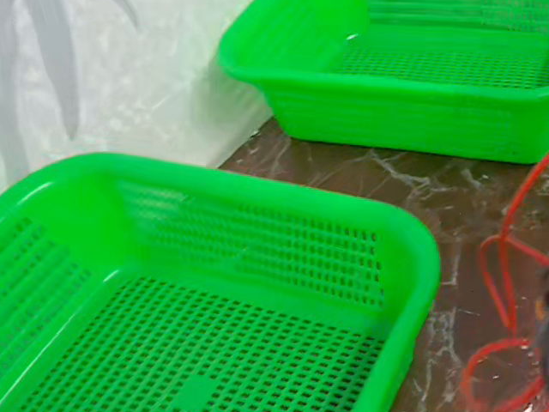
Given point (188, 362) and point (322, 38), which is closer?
point (188, 362)

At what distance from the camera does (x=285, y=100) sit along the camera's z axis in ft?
2.032

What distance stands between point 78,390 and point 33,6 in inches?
11.56

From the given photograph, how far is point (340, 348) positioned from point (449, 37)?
422 mm

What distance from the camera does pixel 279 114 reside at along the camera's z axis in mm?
650

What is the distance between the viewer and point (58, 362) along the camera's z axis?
1.820 ft

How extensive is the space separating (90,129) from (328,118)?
0.214 m

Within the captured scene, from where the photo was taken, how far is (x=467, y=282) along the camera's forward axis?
0.461 meters

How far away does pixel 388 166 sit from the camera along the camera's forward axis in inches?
23.59

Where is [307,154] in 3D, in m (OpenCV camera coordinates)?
(0.040, -0.049, 0.654)

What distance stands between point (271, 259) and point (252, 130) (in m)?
0.251

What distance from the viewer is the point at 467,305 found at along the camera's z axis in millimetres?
445

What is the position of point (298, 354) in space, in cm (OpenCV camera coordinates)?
(1.9, 10.9, 46.7)

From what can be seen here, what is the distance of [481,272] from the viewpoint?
0.462 m

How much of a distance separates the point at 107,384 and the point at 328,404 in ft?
0.611

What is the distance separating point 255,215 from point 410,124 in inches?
6.93

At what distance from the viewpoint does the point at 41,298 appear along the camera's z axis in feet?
1.862

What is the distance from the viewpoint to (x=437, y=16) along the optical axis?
0.718m

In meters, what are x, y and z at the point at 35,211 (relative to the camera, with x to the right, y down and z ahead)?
(-0.178, 0.011, 0.566)
